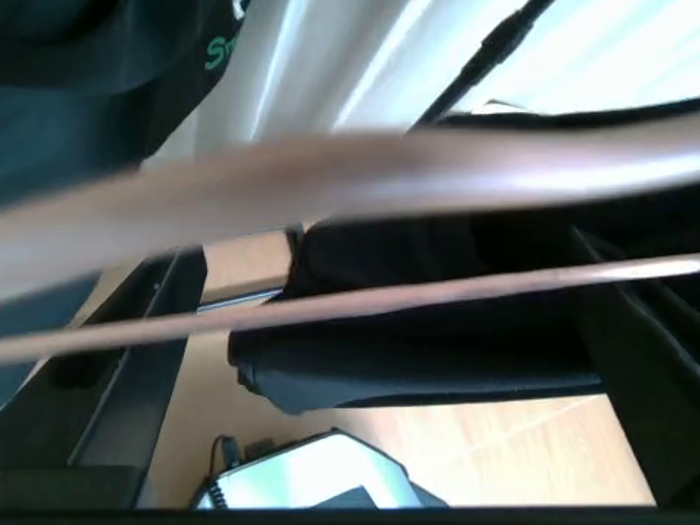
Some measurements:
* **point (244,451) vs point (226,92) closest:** point (226,92)
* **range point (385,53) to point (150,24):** 0.641 m
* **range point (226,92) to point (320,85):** 0.163 m
